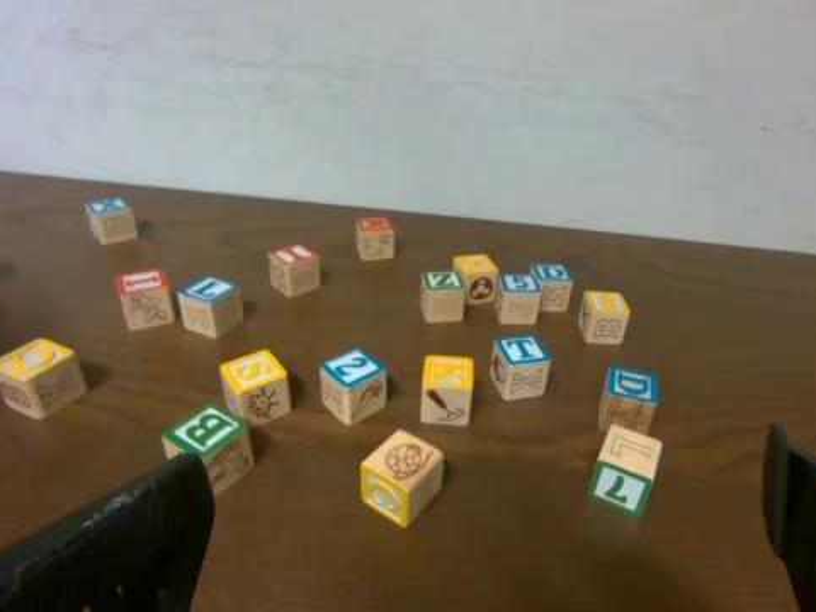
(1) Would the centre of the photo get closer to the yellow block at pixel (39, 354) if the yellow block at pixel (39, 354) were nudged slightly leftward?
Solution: No
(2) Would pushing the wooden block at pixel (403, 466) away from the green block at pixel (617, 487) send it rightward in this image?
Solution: No
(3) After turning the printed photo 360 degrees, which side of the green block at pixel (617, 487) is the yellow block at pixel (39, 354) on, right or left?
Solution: Left
